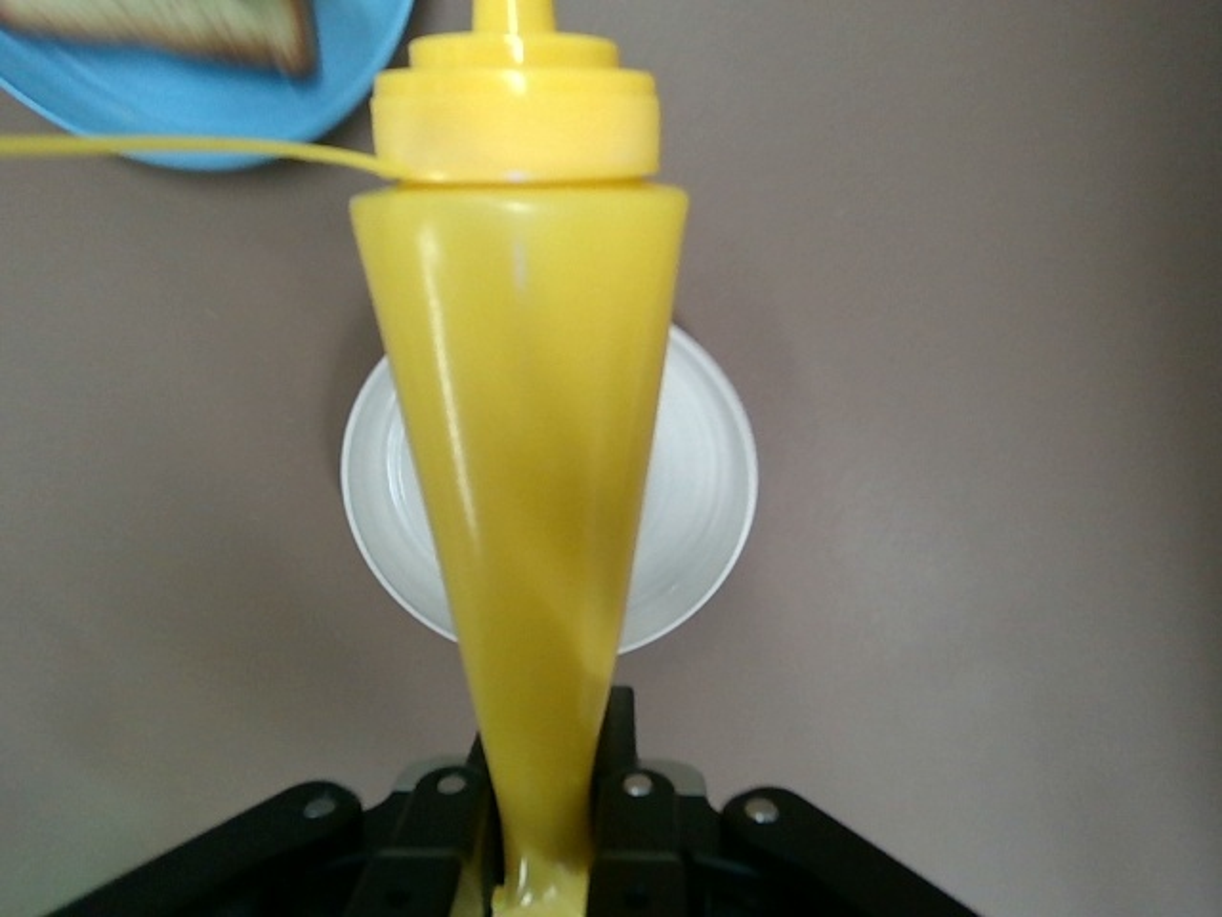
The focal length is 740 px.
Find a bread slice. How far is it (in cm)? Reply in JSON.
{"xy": [260, 33], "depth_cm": 26.5}
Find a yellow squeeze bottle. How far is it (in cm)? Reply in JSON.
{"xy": [520, 258], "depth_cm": 7.9}
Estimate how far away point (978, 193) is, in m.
0.327
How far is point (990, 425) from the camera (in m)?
0.377
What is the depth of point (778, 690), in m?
0.443
